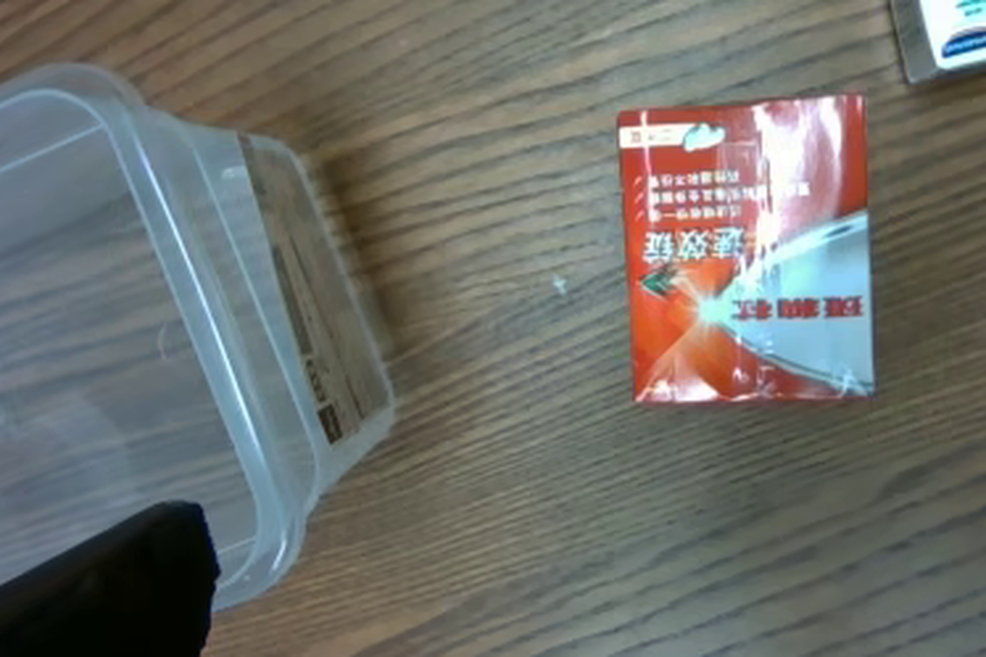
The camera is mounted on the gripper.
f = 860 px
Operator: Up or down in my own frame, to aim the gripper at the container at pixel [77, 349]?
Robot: down
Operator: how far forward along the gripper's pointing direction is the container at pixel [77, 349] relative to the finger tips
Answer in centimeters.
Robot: 19.2 centimeters
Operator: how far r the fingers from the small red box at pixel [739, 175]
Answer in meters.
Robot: 0.163 meters
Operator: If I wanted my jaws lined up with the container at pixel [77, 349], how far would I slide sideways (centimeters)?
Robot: left by 19.5 centimeters
